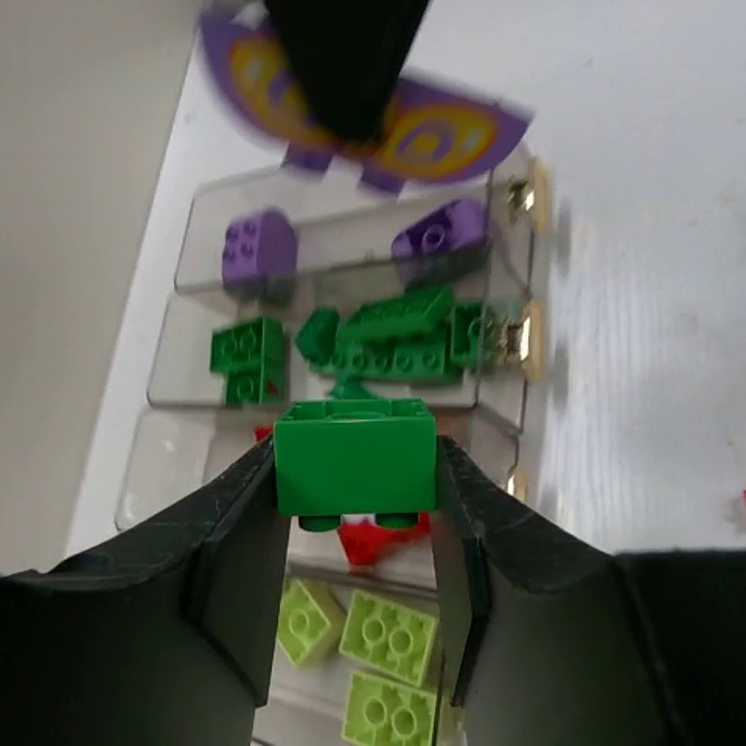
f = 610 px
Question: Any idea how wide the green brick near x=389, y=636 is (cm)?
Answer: 3.2

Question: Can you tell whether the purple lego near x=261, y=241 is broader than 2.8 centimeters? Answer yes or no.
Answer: Yes

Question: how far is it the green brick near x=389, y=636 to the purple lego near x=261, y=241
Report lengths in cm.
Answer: 25.8

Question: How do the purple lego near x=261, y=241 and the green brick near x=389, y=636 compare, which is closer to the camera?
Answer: green brick

